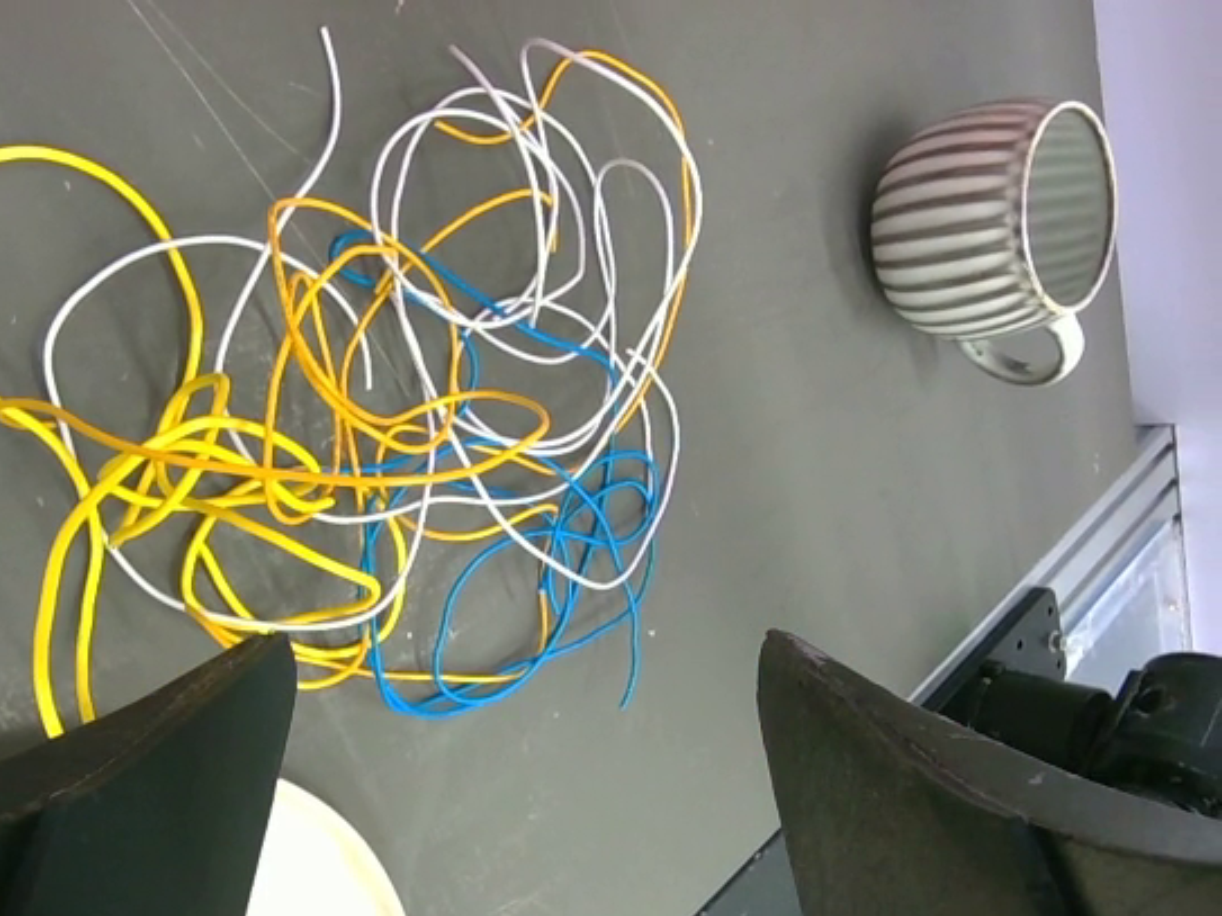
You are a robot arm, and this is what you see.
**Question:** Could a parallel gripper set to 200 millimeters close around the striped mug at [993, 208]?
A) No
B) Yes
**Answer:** B

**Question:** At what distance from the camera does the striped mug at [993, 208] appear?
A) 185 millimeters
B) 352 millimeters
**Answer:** B

